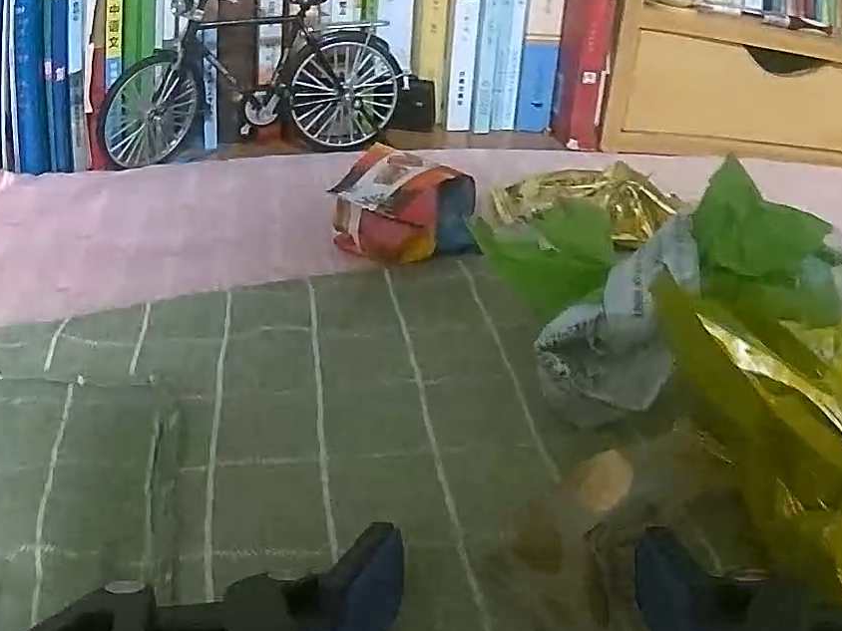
True or false: from the camera, it is false that the colourful snack wrapper at 398,212 is right of the toy bicycle?
=> false
If the box drawn around the toy bicycle is expanded until it covers the grey crumpled wrapper at 609,351 too, which vertical edge of the box stays where it was, the left or right one?
=> left
Would `dist(the toy bicycle) > dist(the grey crumpled wrapper at 609,351)` evaluate to true, with dist measured from the camera?
=> yes
If this image were split down the middle into two tiles, which tile would hold the part of the green bag at 750,231, left or right?
=> right
Approaching the colourful snack wrapper at 398,212 to sweep it apart from the grey crumpled wrapper at 609,351: come at it from the right or left, in camera terms?
=> right
Suppose a depth sensor's output is colored so far things are bright and near things are dark. Which of the grey crumpled wrapper at 609,351 or the toy bicycle shows up brighter?
=> the toy bicycle
